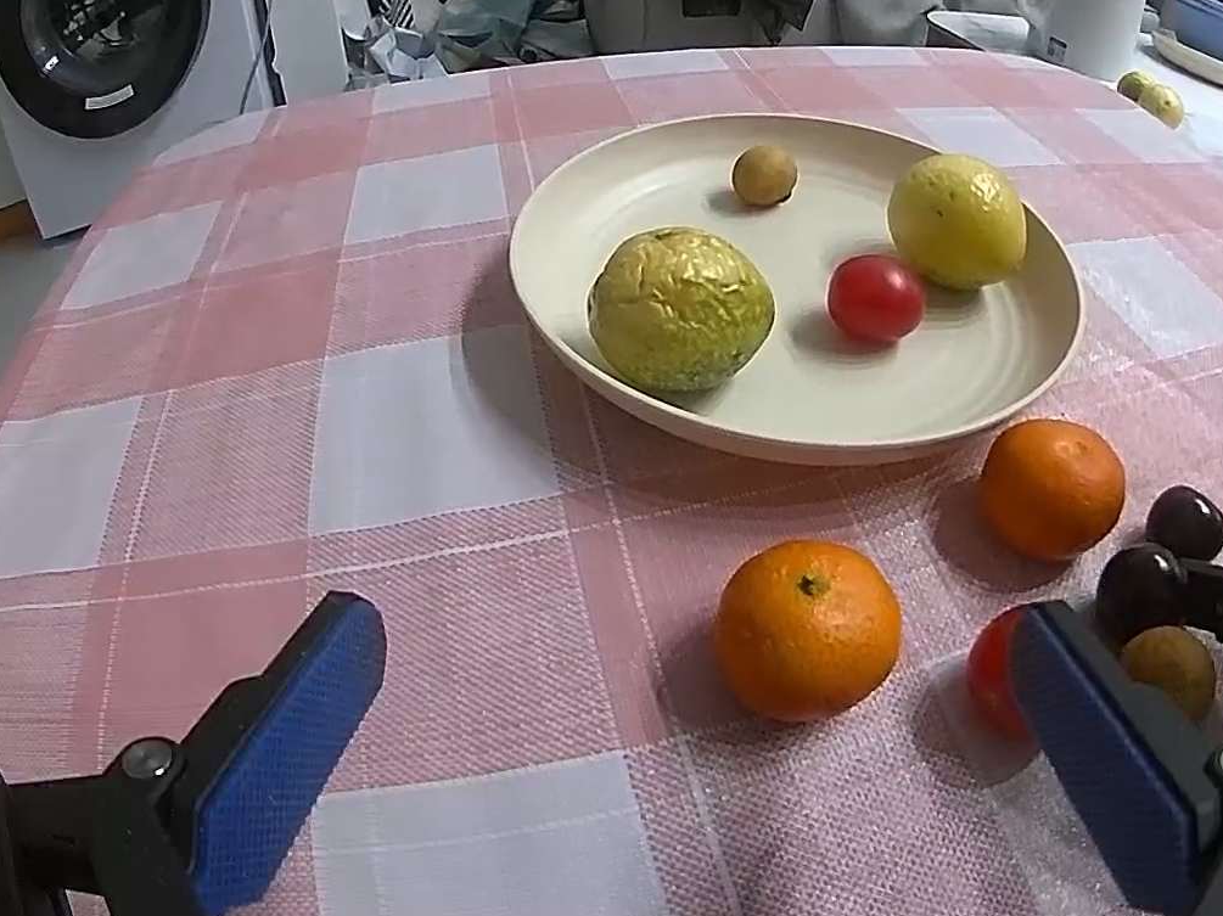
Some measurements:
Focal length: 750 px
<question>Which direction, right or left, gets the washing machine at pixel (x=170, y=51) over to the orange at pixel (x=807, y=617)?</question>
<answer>right</answer>
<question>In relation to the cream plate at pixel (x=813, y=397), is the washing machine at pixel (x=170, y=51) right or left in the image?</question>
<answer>left</answer>
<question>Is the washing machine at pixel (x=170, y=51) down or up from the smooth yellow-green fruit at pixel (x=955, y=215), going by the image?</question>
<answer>up</answer>
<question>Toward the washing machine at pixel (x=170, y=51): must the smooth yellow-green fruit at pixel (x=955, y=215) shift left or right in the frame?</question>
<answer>left</answer>
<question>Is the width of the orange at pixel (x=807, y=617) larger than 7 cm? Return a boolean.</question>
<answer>False</answer>
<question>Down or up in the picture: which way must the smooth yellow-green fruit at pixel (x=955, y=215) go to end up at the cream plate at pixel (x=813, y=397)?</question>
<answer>down</answer>
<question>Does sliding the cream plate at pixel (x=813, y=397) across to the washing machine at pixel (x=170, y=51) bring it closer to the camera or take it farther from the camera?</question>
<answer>farther</answer>
